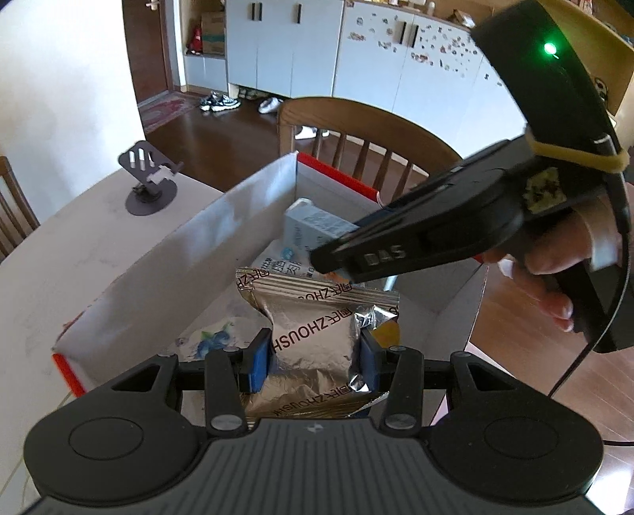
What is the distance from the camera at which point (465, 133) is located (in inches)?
54.10

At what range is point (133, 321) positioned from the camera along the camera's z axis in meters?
0.199

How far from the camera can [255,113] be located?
79.35 inches

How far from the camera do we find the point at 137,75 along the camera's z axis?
1857mm

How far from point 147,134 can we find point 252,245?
2.107 metres

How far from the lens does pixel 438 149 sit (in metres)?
0.496

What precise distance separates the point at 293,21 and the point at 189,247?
1912 mm

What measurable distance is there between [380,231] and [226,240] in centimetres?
17.2

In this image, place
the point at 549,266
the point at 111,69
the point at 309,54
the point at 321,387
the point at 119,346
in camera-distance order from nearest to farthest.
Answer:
the point at 549,266 → the point at 321,387 → the point at 119,346 → the point at 111,69 → the point at 309,54

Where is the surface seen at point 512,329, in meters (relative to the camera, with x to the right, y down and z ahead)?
(0.930, 0.301, 1.144)

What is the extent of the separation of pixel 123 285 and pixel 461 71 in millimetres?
1650

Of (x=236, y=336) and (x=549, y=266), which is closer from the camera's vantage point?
(x=549, y=266)

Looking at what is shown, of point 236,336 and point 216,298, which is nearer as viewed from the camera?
point 236,336

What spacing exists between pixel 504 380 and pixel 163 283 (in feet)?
0.737

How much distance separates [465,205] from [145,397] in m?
0.109

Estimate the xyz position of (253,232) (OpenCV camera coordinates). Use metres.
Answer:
(-0.059, -0.032, 0.288)

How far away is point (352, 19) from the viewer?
1.232 meters

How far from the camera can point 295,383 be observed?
12.5 cm

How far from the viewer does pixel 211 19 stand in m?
1.604

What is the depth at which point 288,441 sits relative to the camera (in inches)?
2.13

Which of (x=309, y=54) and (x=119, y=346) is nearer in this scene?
(x=119, y=346)

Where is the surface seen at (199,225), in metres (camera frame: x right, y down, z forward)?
(-0.089, -0.031, 0.219)

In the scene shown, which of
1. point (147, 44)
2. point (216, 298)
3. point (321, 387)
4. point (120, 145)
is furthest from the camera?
point (147, 44)
